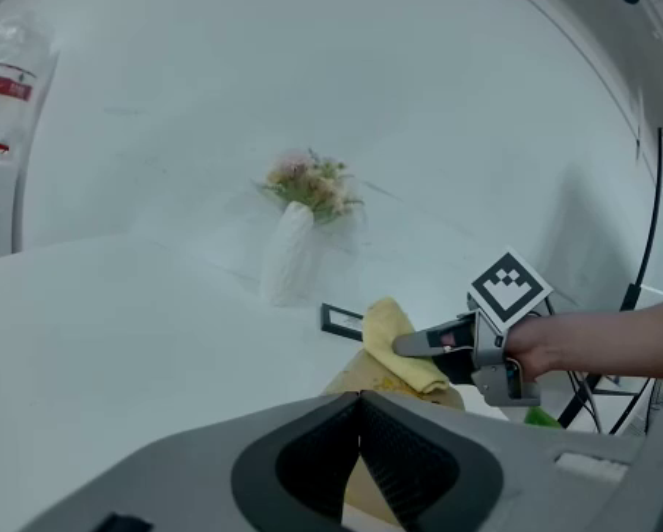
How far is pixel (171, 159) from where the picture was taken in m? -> roughly 0.477 meters
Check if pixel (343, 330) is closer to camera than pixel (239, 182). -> yes
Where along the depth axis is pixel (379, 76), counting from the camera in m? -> roughly 0.452 meters
